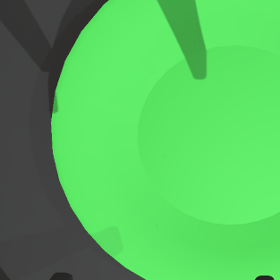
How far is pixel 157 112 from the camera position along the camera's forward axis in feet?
0.622

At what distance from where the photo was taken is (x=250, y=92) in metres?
0.175

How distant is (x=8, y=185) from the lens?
0.230 m

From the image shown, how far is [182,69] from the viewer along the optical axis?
17.8 cm

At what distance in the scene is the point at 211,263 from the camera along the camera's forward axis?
203mm

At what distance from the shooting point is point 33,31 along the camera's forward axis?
0.634 ft

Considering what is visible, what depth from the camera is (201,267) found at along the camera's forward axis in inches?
8.02

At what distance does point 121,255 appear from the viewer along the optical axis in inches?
8.01

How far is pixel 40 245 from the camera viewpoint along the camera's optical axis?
24.2cm

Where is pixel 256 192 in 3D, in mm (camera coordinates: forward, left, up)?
(193, -70, -32)
